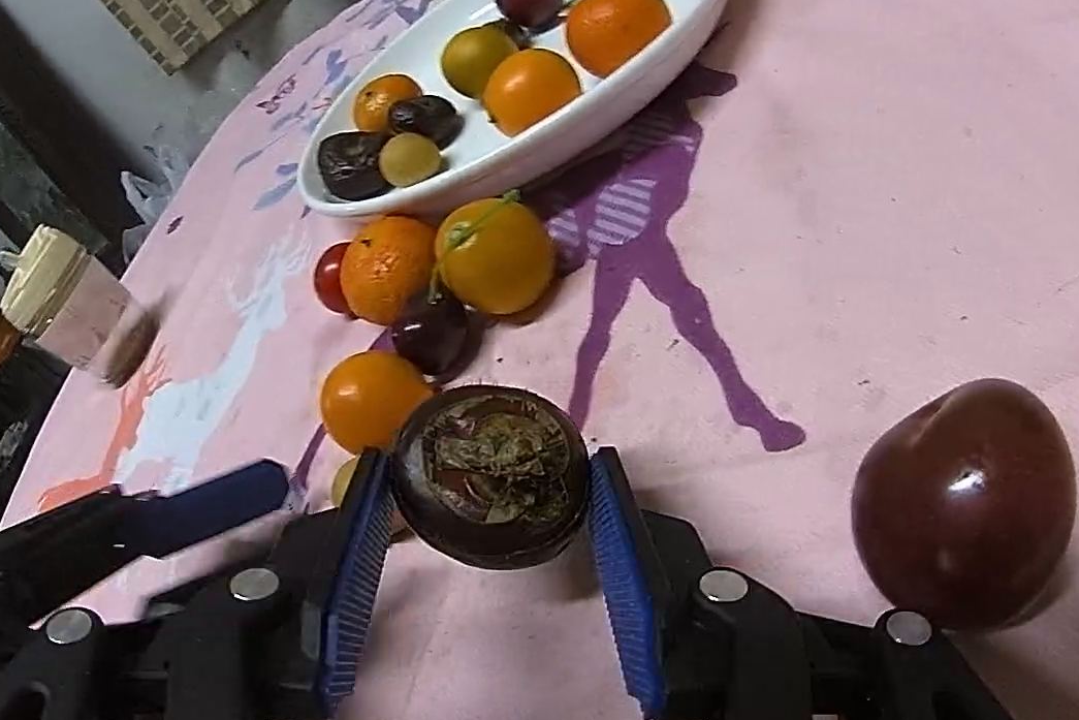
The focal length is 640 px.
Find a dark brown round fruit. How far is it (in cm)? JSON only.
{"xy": [490, 474], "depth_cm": 10.8}
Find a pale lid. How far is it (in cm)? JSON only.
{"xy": [59, 292], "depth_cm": 37.7}
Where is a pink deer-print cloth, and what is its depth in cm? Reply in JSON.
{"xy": [951, 119], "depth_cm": 14.4}
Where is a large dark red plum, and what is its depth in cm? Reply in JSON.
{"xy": [961, 505], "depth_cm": 6.8}
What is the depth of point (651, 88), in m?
0.212
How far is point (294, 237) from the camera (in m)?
0.376
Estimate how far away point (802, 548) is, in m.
0.109
